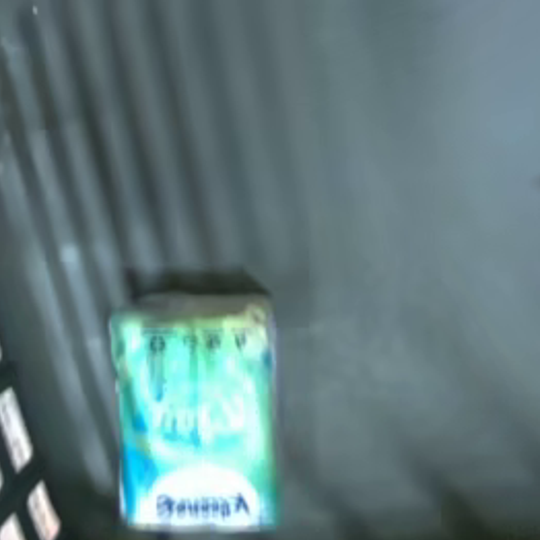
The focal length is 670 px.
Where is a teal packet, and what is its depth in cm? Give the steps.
Pixel: (192, 341)
Endpoints: (190, 295), (196, 527)
Size in the image = sqrt((196 - 190)^2 + (527 - 295)^2) = 232 px
Real size: about 7.6 cm
Distance from the camera = focal length * real size / size in the image = 670 * 7.6 / 232 = 21.9 cm
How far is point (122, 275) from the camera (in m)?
0.229
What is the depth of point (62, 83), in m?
0.213
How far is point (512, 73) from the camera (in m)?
0.199
